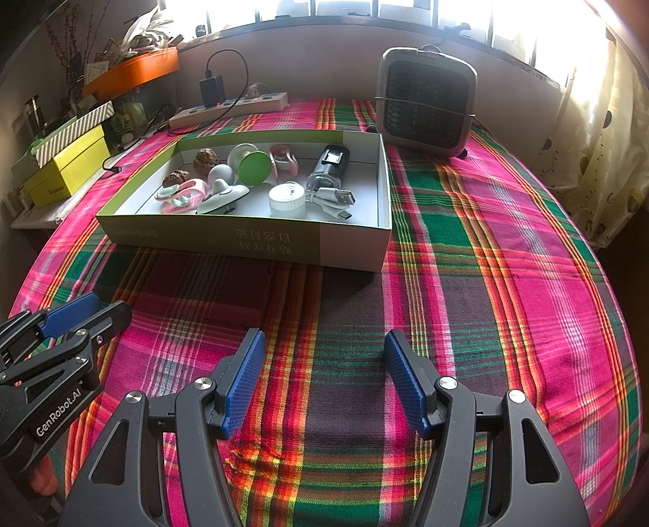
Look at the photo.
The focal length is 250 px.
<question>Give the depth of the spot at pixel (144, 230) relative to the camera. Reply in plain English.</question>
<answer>15.2cm.</answer>
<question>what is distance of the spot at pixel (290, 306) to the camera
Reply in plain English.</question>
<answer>Estimated at 13.8cm.</answer>
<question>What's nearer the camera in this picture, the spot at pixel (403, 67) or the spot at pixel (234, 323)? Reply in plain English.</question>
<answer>The spot at pixel (234, 323) is closer.</answer>
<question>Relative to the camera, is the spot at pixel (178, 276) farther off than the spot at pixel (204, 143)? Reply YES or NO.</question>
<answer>NO</answer>
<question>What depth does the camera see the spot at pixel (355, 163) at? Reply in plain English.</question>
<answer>Approximately 23.5cm.</answer>
